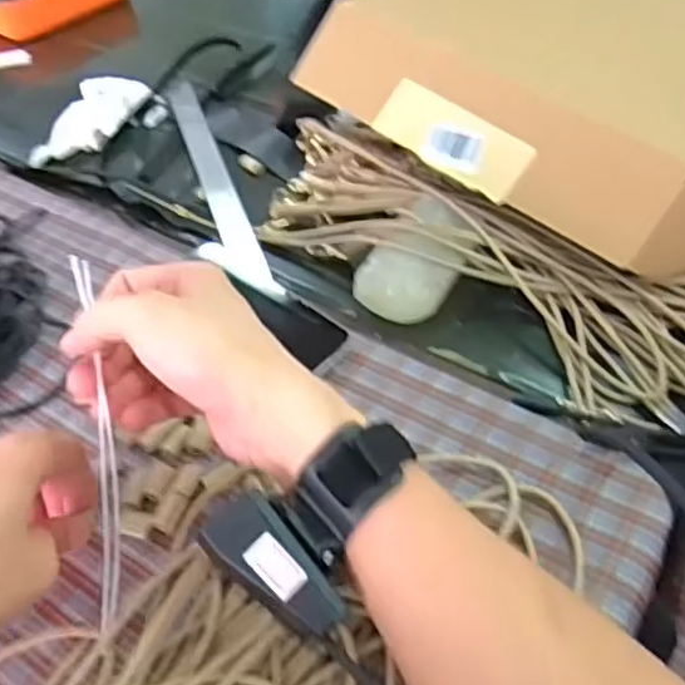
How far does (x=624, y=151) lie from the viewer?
0.516 meters

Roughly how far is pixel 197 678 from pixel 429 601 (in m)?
0.121

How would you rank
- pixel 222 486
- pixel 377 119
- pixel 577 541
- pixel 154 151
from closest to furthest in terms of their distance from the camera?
pixel 577 541, pixel 222 486, pixel 377 119, pixel 154 151

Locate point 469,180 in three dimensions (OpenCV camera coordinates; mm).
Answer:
(98, -125, 572)

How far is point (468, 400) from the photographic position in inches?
18.16

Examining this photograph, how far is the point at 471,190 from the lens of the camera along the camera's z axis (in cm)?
57.0

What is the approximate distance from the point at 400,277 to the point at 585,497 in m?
0.214

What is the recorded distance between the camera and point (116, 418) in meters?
0.393

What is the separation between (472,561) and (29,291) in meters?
0.398

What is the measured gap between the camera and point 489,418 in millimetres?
450

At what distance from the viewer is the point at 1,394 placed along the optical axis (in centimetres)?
51.7

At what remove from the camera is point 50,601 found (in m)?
0.414

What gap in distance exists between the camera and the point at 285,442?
1.118 feet

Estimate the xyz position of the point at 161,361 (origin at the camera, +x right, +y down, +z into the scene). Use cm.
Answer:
(-8.2, 0.9, 34.9)

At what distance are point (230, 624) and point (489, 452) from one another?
0.169 m

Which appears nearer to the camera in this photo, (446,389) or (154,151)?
(446,389)

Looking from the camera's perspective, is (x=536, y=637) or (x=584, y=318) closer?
(x=536, y=637)

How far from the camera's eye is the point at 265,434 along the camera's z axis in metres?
0.347

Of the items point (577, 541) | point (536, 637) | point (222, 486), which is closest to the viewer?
point (536, 637)

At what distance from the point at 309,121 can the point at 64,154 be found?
9.72 inches

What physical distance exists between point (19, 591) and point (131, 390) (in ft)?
0.362

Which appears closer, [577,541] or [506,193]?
[577,541]

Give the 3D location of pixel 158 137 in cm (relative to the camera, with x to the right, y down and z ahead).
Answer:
(-18.7, -21.0, 77.3)
